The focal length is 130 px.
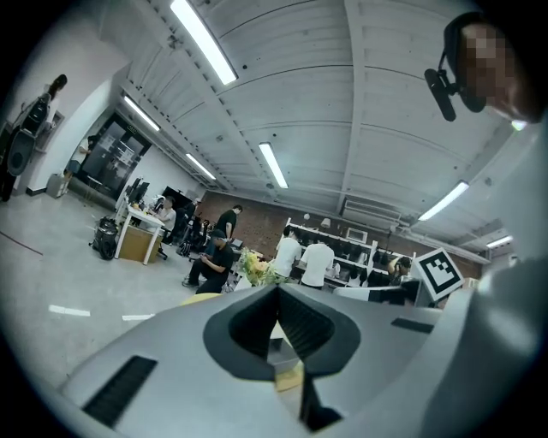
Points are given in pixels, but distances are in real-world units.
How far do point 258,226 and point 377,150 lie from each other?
3594 millimetres

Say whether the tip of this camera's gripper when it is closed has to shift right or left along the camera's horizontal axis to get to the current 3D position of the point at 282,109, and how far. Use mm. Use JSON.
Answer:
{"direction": "right", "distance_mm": 115}

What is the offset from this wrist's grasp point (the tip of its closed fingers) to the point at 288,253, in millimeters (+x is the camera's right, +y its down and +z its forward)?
(241, 555, 2059)

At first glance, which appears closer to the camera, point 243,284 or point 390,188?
point 243,284

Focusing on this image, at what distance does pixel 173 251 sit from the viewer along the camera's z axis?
9.516ft

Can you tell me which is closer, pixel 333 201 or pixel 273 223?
pixel 333 201

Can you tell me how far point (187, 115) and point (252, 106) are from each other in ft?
5.452

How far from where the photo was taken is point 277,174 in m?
2.546

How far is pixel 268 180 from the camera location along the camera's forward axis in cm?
339.7

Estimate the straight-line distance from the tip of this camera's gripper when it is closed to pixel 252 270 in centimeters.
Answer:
48.3

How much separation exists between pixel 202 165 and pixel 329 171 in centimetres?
347.3

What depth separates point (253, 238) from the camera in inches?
158.73

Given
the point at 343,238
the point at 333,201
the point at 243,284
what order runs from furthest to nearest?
the point at 333,201 → the point at 343,238 → the point at 243,284

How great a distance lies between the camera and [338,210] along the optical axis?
320.5cm

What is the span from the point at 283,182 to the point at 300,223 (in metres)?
1.509

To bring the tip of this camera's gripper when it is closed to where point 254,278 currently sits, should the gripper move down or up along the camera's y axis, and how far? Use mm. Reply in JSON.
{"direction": "down", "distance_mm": 217}

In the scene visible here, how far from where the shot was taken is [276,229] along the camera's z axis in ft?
12.859

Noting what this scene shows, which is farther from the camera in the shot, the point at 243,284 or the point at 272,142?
the point at 272,142

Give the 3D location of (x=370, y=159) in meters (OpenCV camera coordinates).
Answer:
(1.568, -0.961, 1.695)

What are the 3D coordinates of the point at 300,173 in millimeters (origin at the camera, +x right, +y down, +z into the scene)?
(629, -1049, 2844)

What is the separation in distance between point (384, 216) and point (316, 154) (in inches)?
81.59

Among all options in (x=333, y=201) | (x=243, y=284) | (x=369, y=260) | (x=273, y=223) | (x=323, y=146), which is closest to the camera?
(x=243, y=284)

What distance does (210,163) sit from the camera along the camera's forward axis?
152.57 inches

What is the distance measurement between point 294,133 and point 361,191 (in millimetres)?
1877

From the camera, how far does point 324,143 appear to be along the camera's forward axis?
185.1 centimetres

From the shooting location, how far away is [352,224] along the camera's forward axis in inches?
124.52

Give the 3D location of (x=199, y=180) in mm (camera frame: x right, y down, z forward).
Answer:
(-2834, -1483, 4450)
